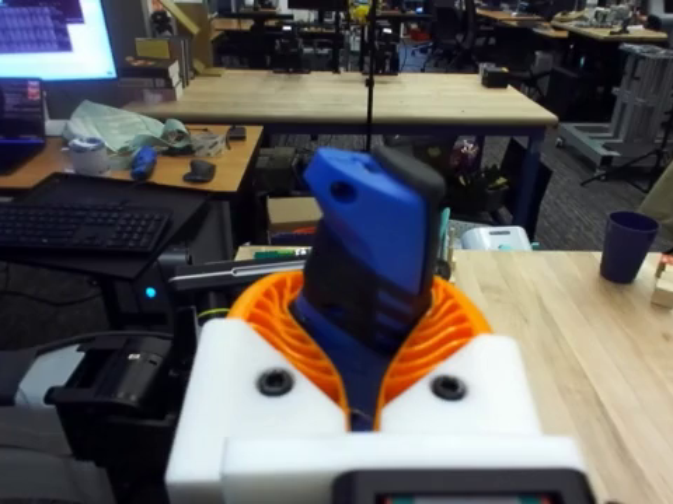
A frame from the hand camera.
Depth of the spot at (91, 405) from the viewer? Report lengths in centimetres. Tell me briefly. Looks like 32.9 cm.
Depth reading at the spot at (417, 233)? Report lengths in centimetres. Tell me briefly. Roughly 10.5 cm from the viewpoint.
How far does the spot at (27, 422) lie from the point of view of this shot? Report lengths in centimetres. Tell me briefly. Approximately 35.4 cm.
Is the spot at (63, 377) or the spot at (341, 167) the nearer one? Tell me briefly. It looks like the spot at (341, 167) is nearer.
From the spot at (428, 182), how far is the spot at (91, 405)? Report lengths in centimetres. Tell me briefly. 30.5 cm
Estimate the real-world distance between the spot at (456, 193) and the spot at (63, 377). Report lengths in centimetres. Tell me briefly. Around 195.3 cm.
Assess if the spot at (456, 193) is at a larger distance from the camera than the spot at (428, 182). Yes
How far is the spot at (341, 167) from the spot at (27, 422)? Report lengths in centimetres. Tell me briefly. roughly 35.1 cm
